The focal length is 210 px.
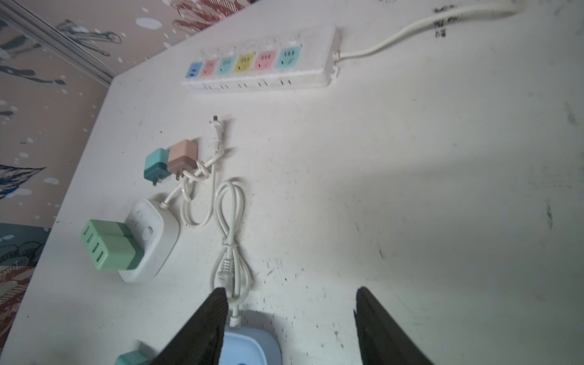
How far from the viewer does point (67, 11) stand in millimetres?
513

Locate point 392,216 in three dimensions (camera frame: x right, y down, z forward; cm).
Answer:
(10.0, 3.2, 20.5)

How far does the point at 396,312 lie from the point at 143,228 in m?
0.340

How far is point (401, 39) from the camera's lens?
0.264 m

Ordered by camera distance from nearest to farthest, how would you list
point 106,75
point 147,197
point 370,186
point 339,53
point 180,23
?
1. point 370,186
2. point 339,53
3. point 147,197
4. point 180,23
5. point 106,75

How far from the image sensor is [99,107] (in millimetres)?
659

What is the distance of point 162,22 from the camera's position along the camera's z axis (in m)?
0.527

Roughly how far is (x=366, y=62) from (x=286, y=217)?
0.219 meters

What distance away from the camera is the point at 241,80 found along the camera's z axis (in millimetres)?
329

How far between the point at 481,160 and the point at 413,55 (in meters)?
0.142

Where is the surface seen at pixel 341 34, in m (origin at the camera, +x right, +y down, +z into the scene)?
(0.075, -0.208, 0.306)

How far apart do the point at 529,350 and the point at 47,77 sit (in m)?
1.007

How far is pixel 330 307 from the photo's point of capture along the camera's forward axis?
0.663ft

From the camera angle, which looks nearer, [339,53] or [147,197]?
[339,53]

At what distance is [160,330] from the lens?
10.84 inches

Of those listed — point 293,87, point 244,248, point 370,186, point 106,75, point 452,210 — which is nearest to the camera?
point 452,210

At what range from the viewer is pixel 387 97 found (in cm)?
24.7

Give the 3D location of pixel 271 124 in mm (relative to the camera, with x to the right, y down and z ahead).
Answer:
(-31, -82, 309)

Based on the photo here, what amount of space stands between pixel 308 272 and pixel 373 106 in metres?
0.197

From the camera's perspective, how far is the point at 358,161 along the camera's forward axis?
0.776 feet

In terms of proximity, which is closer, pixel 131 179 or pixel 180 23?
pixel 131 179

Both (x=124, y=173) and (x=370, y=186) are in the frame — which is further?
(x=124, y=173)

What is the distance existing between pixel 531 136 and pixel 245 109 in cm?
33.8
